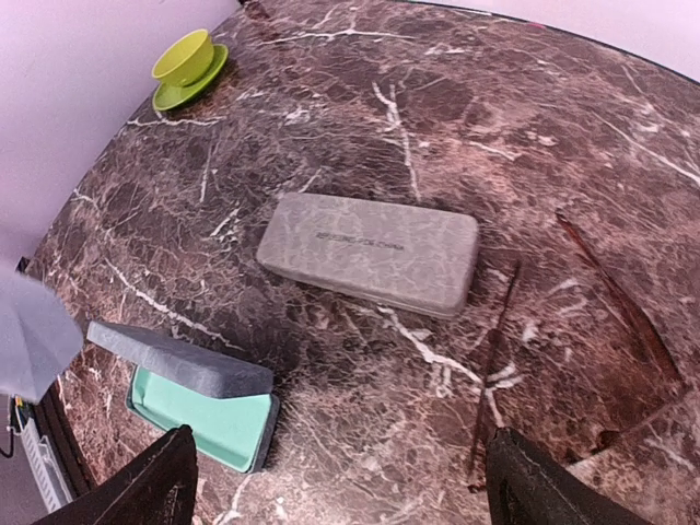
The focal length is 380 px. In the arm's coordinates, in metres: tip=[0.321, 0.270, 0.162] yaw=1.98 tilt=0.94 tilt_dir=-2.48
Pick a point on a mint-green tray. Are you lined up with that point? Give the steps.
Mint-green tray: at (232, 429)
Spot straight below the gripper: (419, 439)
Gap right in the picture ≈ -0.145 m
Gap up in the picture ≈ 0.006 m
Picture right, in the arm's axes = (cos(yaw), sin(yaw)) = (cos(1.98), sin(1.98)) = (-0.398, 0.917)
Picture up, in the arm's axes = (-sin(yaw), cos(yaw)) = (-0.917, -0.398)
Move = gap right × picture right + gap up × picture up = -0.145 × (-0.398, 0.917) + 0.006 × (-0.917, -0.398) = (0.052, -0.135) m
Target = tip + move = (0.321, 0.270) + (0.052, -0.135) = (0.373, 0.135) m
Length of the move = √(0.052² + (-0.135)²) = 0.145 m
Lined up (within 0.02 m)? 0.145 ≥ 0.02, so no
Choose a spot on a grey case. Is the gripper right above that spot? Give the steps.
Grey case: at (407, 257)
Spot straight below the gripper: (419, 439)
Gap right in the picture ≈ 0.005 m (measured in the arm's xy plane; from this camera angle, the point appears left of the landing spot)
Gap up in the picture ≈ 0.115 m
Picture right, in the arm's axes = (cos(yaw), sin(yaw)) = (cos(1.98), sin(1.98)) = (-0.398, 0.917)
Picture up, in the arm's axes = (-sin(yaw), cos(yaw)) = (-0.917, -0.398)
Move = gap right × picture right + gap up × picture up = 0.005 × (-0.398, 0.917) + 0.115 × (-0.917, -0.398) = (-0.107, -0.041) m
Target = tip + move = (0.321, 0.270) + (-0.107, -0.041) = (0.214, 0.229) m
Length of the move = √((-0.107)² + (-0.041)²) = 0.115 m
Lined up (within 0.02 m)? 0.115 ≥ 0.02, so no
